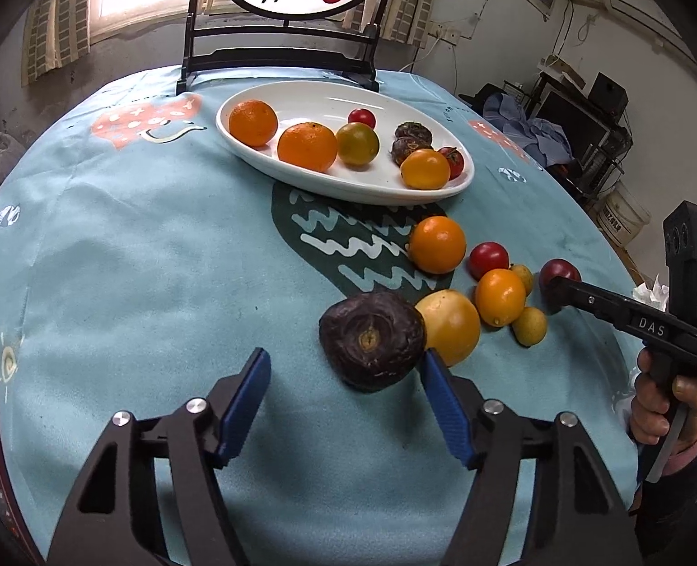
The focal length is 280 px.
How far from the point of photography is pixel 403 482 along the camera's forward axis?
0.330ft

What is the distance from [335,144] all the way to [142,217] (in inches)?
5.97

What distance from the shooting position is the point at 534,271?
212 millimetres

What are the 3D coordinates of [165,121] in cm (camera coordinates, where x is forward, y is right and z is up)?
(22.7, -21.0, 18.6)

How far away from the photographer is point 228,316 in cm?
13.1

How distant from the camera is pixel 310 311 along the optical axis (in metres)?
0.144

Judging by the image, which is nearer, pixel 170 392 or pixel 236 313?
pixel 170 392

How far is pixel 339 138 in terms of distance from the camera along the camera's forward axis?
0.669 feet

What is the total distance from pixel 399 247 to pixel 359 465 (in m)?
0.141

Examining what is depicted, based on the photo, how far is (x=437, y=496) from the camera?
9.7 cm

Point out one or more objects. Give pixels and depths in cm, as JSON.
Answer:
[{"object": "bench", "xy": [118, 264], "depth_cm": 12.6}, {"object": "white dish", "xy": [266, 160], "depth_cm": 16.0}, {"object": "wrinkled dark fruit", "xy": [371, 341], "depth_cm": 11.4}, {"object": "yellow fruit", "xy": [453, 325], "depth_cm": 12.3}]

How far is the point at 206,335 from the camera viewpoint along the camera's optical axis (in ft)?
0.398

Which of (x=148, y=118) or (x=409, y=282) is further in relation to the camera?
(x=148, y=118)

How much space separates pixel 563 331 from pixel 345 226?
0.647 ft

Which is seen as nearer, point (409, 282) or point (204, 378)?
point (204, 378)

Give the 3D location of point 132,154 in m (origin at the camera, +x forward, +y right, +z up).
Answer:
(0.184, -0.206, 0.123)

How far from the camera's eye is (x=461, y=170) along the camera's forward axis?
234 millimetres

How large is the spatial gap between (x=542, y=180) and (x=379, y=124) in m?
0.297
